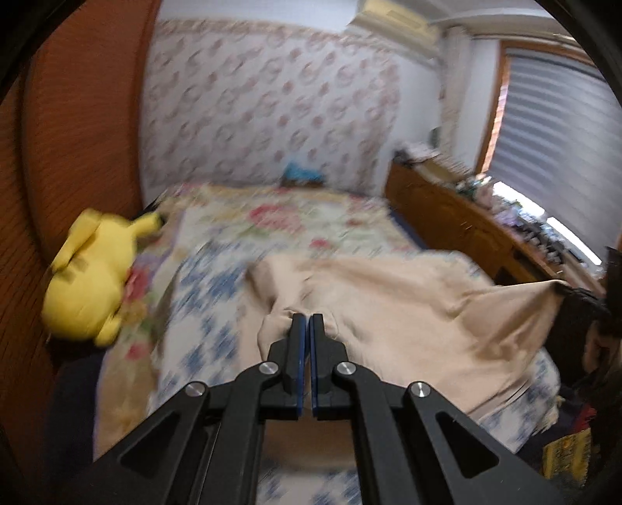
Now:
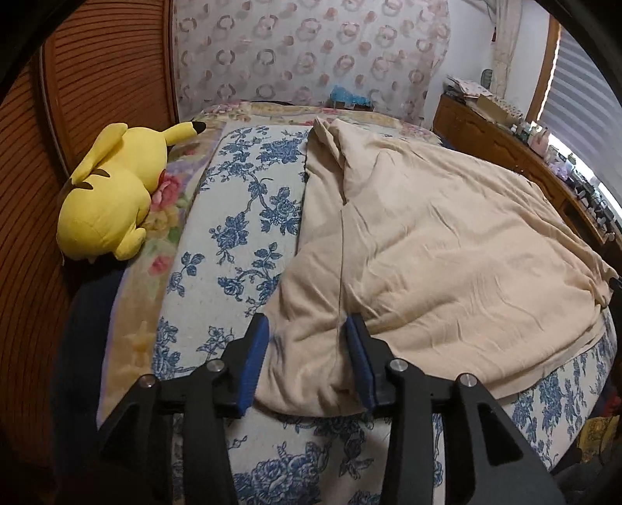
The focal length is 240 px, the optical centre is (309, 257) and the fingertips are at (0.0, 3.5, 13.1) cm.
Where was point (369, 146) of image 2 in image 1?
[298, 269]
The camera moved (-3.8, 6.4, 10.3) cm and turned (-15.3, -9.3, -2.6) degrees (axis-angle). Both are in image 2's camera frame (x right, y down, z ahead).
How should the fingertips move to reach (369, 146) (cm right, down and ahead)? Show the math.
Match in image 1: (298, 269)
Lens distortion: too large to triangulate
Depth by eye ≈ 24.3 cm
Right of the camera ≈ 6.9 cm
Down from the camera ≈ -12.6 cm
Offset = (right, down, depth) − fingertips = (6.9, -12.6, 24.3) − (0.0, 3.5, 13.1) = (6.9, -16.1, 11.2) cm
Would closing now pinch that exact spot? no
